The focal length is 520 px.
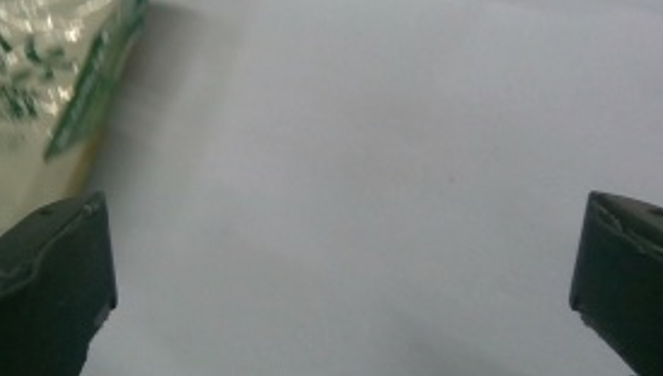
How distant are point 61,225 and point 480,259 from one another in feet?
0.388

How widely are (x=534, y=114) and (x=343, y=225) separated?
0.077m

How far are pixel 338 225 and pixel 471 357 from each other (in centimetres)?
5.4

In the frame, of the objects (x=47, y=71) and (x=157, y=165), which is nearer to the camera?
(x=157, y=165)

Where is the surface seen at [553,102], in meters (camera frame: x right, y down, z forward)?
(0.077, -0.030, 0.186)

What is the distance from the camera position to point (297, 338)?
0.149 meters

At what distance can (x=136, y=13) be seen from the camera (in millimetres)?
198

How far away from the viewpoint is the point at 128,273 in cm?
16.2

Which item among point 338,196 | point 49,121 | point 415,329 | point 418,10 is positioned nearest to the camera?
point 415,329

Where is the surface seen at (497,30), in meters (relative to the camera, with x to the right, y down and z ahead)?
(0.064, -0.061, 0.206)

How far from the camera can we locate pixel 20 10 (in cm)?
21.9

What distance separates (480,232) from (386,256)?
30mm

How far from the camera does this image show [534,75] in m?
0.193

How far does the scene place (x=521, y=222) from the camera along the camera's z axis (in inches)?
6.42

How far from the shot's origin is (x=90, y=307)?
8.2 centimetres

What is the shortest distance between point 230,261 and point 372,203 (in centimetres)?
4.9

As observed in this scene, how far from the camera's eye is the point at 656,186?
167 mm

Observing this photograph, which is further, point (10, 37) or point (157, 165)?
point (10, 37)

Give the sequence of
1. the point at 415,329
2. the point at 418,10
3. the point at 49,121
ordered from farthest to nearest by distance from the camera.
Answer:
the point at 418,10 → the point at 49,121 → the point at 415,329

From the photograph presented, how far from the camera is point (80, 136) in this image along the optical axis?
181mm

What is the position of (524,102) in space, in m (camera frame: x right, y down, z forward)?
(0.067, -0.030, 0.187)

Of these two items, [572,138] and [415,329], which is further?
[572,138]

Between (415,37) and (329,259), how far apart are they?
0.326 ft
